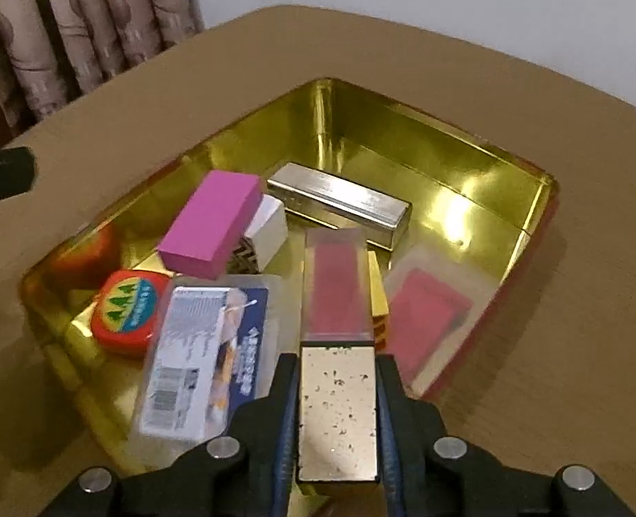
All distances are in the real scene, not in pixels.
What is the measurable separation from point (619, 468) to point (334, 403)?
0.155m

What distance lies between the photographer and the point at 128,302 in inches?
7.50

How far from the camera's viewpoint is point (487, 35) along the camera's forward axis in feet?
1.312

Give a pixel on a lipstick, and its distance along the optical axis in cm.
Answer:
[335, 328], 11.1 cm

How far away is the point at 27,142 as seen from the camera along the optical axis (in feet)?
1.264

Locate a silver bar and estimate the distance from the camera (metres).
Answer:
(342, 204), 0.235 metres

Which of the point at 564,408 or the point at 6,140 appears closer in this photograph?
the point at 564,408

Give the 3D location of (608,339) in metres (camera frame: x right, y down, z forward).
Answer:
(0.155, 0.044, 0.186)

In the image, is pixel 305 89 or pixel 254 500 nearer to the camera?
pixel 254 500

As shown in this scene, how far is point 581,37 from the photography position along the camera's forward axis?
0.320 meters

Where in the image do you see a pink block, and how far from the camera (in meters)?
(211, 235), 0.194 meters

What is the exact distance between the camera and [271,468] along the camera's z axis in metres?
0.076

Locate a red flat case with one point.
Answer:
(425,314)

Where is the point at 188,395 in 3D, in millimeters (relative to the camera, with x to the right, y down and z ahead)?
(-50, 52, 153)

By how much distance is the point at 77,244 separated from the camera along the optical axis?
0.668 ft

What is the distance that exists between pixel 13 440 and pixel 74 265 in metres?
0.107

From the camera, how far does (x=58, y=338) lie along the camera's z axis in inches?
8.07

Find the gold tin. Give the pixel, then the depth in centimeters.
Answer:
[543,183], 20.3 centimeters

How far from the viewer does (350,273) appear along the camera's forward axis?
12.4 cm

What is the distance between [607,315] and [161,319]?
0.229m

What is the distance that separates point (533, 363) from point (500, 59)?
362 millimetres

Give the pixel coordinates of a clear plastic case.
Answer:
(204,363)

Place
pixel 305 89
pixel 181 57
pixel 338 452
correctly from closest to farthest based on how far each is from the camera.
pixel 338 452 → pixel 305 89 → pixel 181 57
